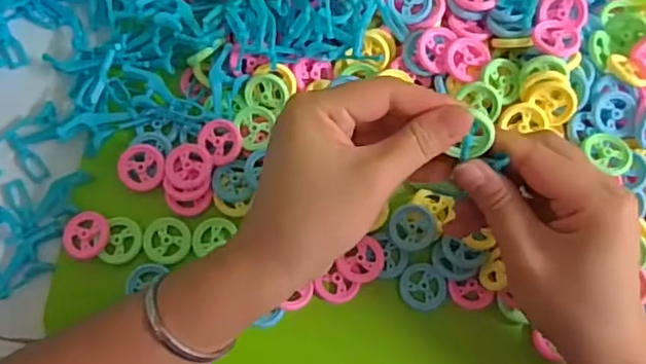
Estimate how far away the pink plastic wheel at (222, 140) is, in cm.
41.1
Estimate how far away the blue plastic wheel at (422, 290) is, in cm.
40.2
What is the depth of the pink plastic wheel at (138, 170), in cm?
41.0
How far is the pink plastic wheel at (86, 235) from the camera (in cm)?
39.8
